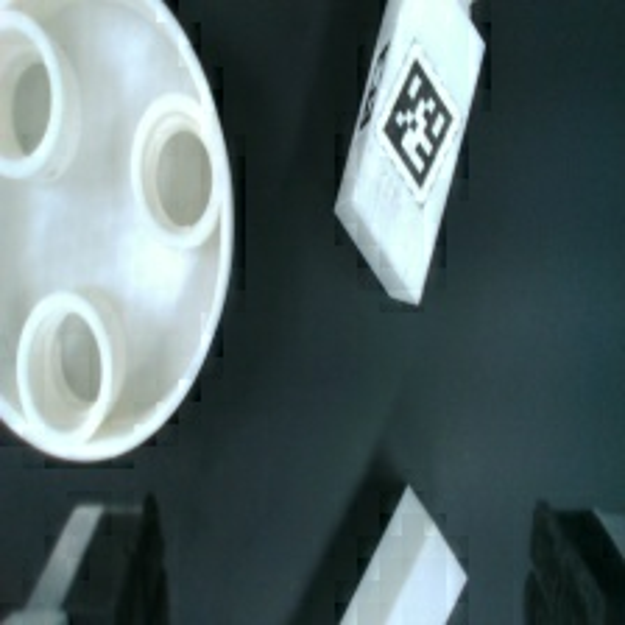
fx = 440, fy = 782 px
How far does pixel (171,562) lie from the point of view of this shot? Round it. It's roughly 20 cm from the lens.
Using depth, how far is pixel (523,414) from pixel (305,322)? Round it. The distance is about 11 cm.
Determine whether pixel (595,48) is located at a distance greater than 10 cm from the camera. Yes
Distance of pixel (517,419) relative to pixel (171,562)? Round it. 17 cm
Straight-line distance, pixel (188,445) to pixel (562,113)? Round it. Around 20 cm, point to point.
